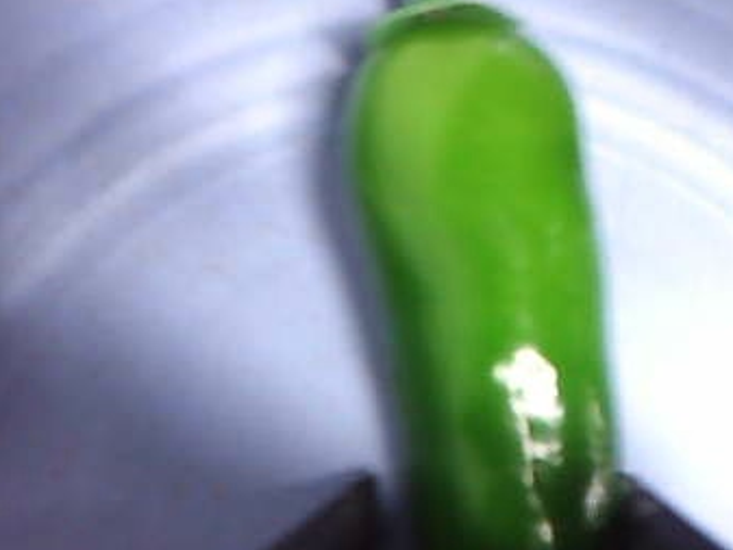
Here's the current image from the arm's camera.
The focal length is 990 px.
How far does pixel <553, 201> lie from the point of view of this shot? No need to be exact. It's roughly 0.13 metres from the lens.
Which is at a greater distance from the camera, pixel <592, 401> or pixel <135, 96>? I'd go with pixel <135, 96>.
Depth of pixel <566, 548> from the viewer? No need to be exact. I'd say 0.12 metres.
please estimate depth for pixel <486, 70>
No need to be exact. Maybe 0.13 metres.
